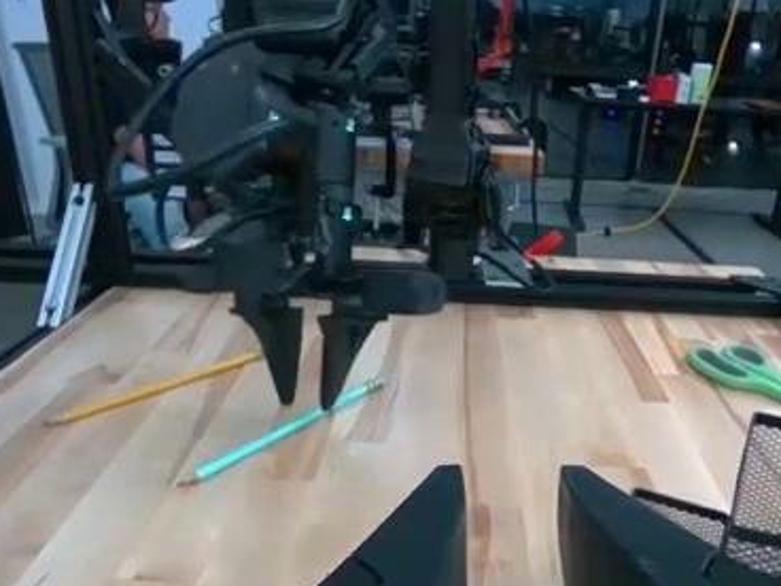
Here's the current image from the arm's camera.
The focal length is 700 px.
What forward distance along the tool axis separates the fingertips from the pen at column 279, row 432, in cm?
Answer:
34.4
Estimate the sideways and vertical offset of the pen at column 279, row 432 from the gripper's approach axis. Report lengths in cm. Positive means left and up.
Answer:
(13.9, -14.8)
